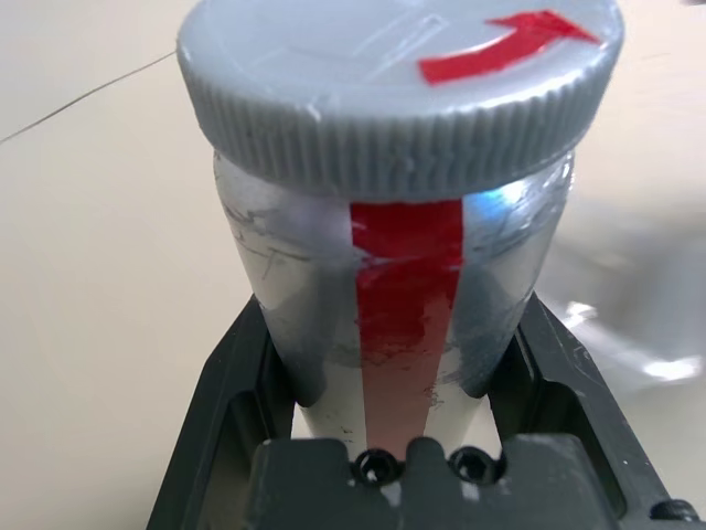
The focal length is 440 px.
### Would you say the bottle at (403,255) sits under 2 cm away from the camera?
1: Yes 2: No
2: No

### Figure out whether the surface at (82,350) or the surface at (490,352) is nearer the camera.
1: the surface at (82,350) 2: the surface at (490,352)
2: the surface at (490,352)

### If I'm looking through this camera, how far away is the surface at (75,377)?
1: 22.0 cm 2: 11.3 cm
1: 22.0 cm

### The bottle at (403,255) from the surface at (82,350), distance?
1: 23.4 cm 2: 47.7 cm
1: 23.4 cm

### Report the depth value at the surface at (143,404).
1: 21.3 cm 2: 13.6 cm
1: 21.3 cm

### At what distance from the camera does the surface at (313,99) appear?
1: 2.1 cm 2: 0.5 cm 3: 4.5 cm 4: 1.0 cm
3: 4.5 cm

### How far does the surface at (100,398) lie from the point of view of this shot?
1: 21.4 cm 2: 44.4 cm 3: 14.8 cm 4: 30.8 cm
1: 21.4 cm

